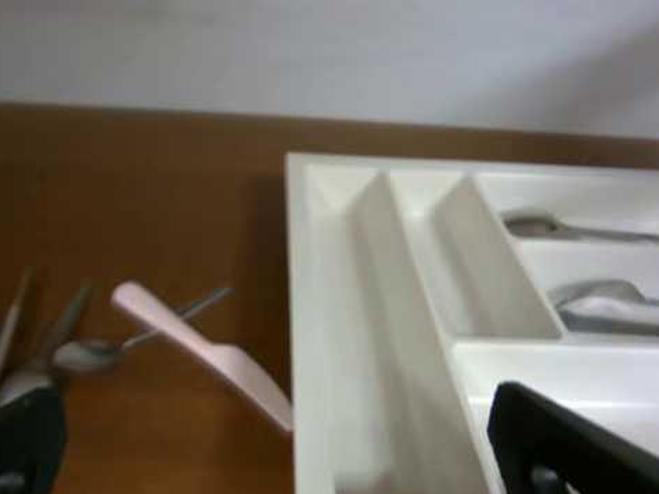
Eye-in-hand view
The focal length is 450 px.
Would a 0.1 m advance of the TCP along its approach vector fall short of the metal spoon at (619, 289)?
yes

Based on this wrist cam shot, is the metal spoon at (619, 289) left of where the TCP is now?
no

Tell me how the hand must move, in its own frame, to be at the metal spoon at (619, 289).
right: 0.286 m, then down: 0.124 m, then forward: 0.253 m

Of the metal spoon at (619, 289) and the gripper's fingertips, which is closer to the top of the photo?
the metal spoon at (619, 289)

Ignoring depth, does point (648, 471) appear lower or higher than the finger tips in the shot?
lower

